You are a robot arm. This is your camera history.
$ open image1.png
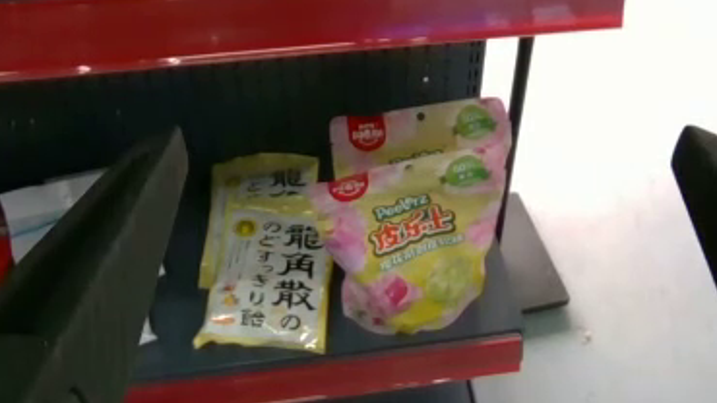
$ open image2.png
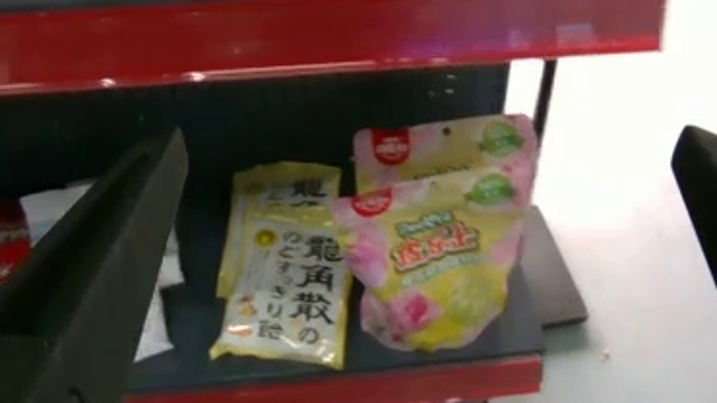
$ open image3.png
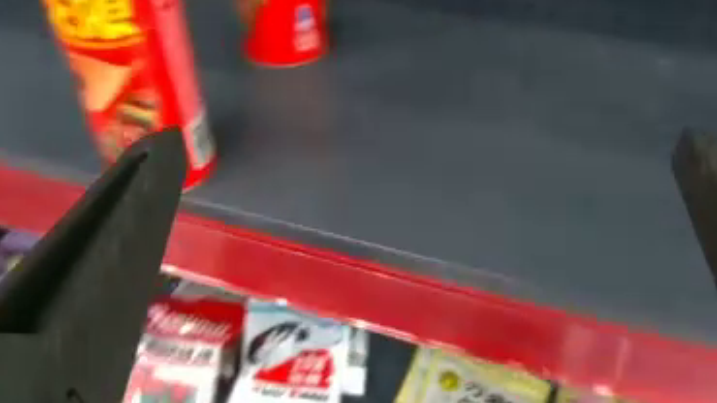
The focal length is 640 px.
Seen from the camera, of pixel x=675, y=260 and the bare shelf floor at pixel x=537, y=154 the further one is the bare shelf floor at pixel x=537, y=154.
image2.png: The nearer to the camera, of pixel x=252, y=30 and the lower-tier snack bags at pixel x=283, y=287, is pixel x=252, y=30.
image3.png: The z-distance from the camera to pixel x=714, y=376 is 317 millimetres.
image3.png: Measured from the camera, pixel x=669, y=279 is 343 millimetres away.
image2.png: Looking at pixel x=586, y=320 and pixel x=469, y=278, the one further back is pixel x=586, y=320.
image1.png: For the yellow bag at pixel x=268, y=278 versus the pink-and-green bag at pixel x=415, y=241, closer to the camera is the pink-and-green bag.
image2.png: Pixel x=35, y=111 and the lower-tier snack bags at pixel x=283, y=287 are 368 millimetres apart.
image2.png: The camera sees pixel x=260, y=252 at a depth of 721 millimetres.
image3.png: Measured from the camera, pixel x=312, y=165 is 411 millimetres away.
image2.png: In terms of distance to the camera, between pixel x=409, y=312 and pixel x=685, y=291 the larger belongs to pixel x=685, y=291.
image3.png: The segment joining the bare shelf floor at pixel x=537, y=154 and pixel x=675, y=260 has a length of 109 millimetres.
